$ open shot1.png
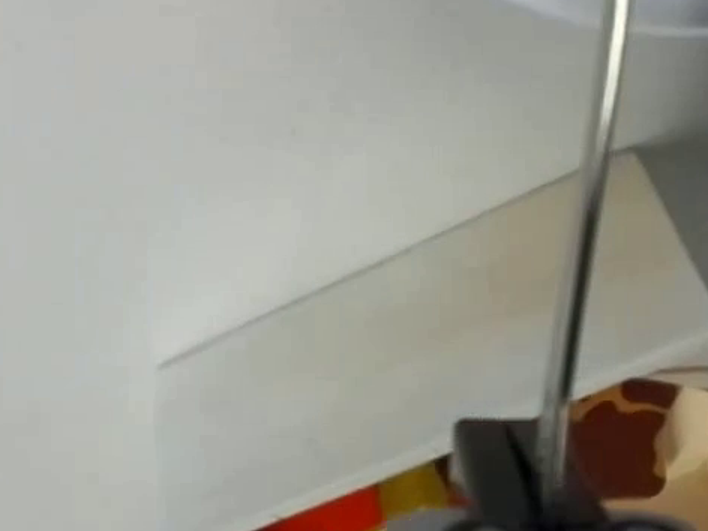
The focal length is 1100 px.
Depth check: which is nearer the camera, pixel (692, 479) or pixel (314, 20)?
Pixel (314, 20).
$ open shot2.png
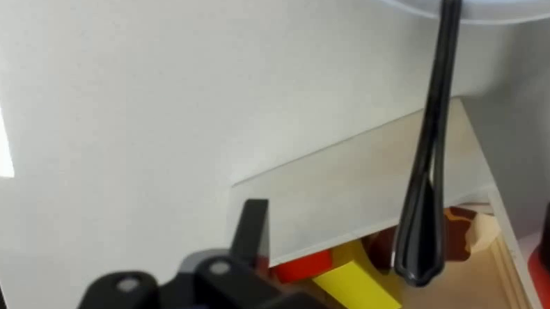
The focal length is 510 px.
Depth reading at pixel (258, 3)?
0.220 m.
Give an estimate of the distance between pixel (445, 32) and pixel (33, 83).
0.192 m.
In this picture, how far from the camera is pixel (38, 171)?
0.291 m.
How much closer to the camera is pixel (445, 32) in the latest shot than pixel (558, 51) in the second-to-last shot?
0.083 m.
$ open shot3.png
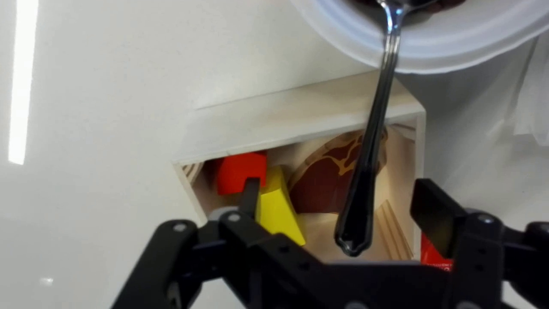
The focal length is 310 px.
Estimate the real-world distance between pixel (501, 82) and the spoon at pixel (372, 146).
0.131 m.
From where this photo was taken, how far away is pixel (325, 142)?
0.231 m.
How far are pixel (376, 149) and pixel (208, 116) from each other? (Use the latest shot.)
0.110 m.
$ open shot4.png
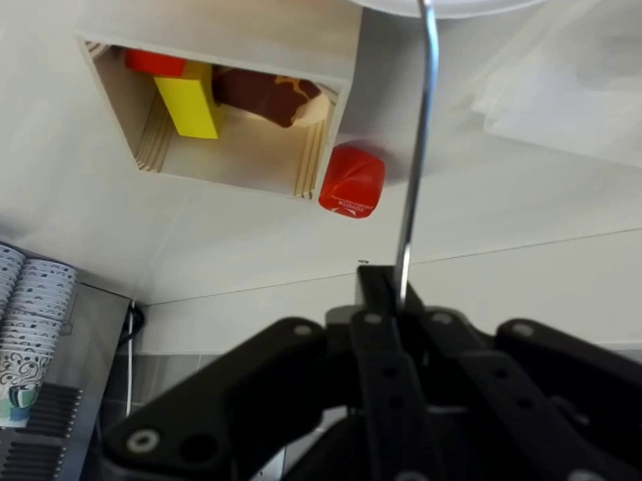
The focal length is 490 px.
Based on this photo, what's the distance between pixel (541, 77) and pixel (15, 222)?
0.694 m.
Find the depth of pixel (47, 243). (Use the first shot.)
0.263 m.
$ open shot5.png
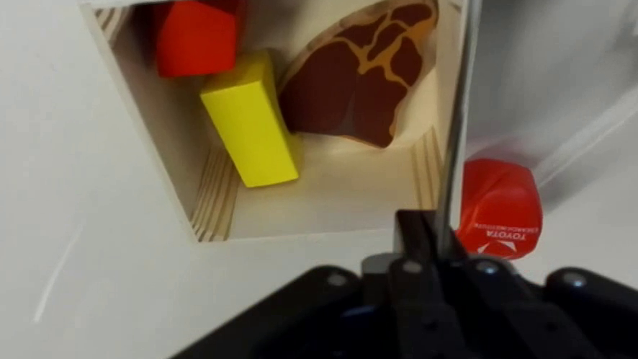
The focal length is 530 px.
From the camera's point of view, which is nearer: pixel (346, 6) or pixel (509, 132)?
Pixel (346, 6).
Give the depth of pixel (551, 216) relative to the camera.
0.337 m.
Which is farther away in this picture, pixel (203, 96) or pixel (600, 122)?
Pixel (600, 122).
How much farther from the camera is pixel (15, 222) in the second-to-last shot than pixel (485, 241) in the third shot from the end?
0.586 m.
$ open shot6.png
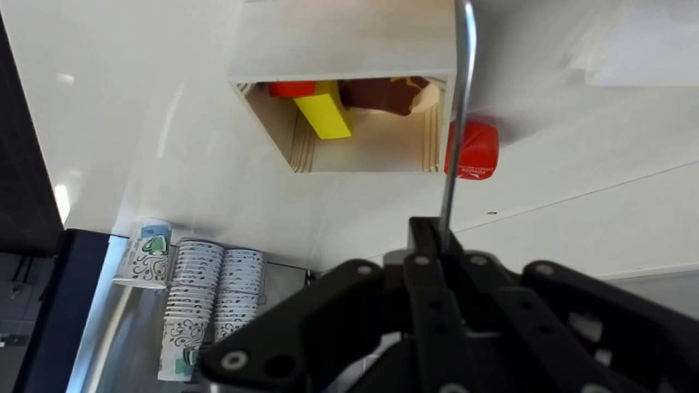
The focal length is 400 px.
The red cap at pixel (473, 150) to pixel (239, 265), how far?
0.677 m.
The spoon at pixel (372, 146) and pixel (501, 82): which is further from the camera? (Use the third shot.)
Pixel (501, 82).
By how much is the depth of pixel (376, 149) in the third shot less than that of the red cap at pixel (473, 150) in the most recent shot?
0.198 m.
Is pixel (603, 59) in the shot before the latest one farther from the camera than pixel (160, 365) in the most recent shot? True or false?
False.
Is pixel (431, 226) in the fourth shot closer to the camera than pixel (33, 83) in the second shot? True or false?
False.
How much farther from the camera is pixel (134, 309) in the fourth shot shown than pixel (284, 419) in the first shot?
0.806 m.
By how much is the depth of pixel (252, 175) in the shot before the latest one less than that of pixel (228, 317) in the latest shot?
0.585 m.
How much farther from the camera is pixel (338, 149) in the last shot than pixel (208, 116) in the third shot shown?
0.145 m.
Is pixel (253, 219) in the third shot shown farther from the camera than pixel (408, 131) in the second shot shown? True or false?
False.
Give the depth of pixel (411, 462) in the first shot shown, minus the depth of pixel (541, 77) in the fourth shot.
-0.055 m.
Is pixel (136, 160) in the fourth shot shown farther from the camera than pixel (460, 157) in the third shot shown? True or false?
True.
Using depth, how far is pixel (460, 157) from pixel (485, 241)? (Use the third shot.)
0.170 m.
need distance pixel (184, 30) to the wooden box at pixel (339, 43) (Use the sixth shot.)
0.131 m.
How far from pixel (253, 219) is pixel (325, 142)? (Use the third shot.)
0.127 m.
